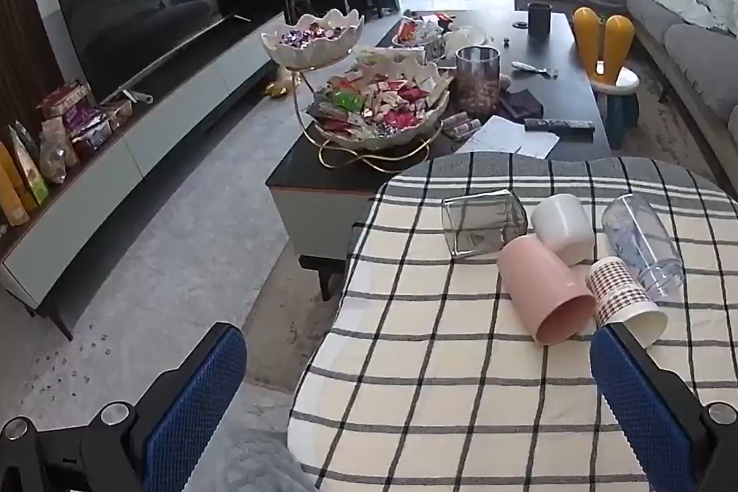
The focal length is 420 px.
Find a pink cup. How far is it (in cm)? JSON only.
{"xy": [552, 303], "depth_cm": 36.8}
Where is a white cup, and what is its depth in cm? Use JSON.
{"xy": [560, 223], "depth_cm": 45.8}
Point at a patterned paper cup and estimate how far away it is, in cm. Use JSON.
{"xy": [620, 297], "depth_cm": 37.2}
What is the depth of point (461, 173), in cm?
63.1
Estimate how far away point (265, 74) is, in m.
2.130
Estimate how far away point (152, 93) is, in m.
1.458
